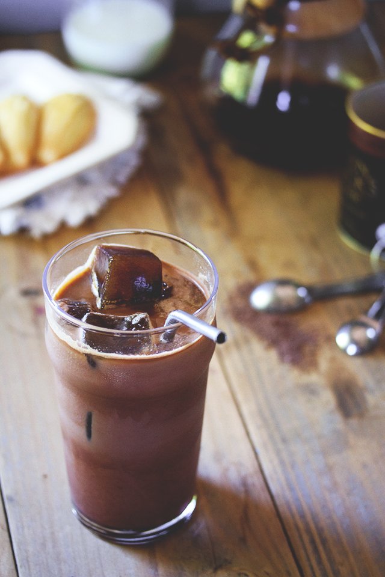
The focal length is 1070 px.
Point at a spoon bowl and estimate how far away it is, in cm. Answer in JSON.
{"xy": [358, 336], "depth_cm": 71.9}
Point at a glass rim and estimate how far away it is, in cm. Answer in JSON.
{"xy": [117, 233], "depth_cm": 57.4}
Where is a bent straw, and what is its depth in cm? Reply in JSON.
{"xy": [192, 326], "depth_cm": 50.4}
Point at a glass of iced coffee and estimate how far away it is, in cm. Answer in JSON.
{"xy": [129, 376], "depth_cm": 51.6}
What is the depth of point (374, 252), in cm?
79.9
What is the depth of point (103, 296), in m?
0.539
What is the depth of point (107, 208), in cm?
84.7
